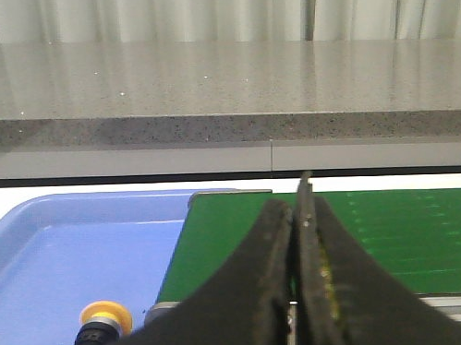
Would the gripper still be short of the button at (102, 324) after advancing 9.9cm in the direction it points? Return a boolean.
true
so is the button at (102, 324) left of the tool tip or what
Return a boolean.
true
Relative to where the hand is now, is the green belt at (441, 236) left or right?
right
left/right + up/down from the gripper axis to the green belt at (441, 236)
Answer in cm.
right: 12.2cm, then down: 14.1cm
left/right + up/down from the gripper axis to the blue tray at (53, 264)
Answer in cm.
left: 22.4cm, then down: 20.6cm
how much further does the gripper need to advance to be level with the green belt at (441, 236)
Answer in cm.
approximately 21.3cm
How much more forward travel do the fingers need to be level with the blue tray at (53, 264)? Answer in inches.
approximately 10.6in
